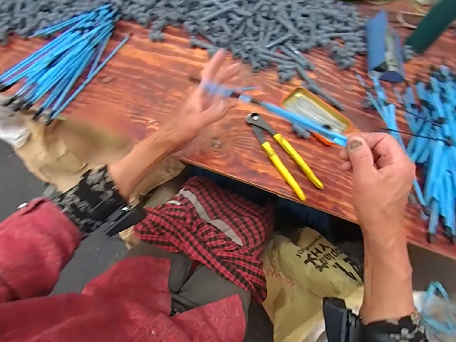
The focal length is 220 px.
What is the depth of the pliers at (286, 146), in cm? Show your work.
Edges: (246, 118), (305, 196)
Real size across the line of sight ≈ 19.5 cm
Size in the image = √((305 - 246)² + (196 - 118)²) = 98 px
Depth = focal length · real size / size in the image = 220 · 19.5 / 98 = 43.8 cm
